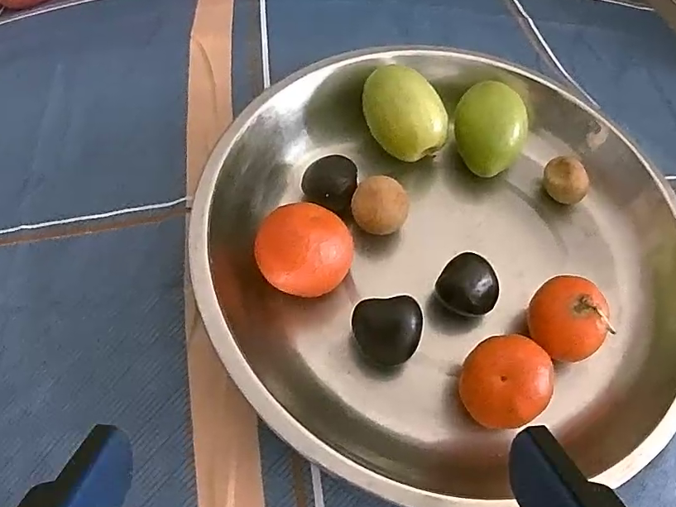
- in the picture, is the brown fruit at (381,203) down or up relative to the metal plate at (400,434)?
- Up.
- Is the brown fruit at (381,203) less than 11 millimeters in width? True or false?
- False.
- In the image, is the brown fruit at (381,203) up or down from the dark fruit at (385,326)?
- Up.
- Does the dark fruit at (385,326) come in narrower than 60 millimeters? True or false?
- True.
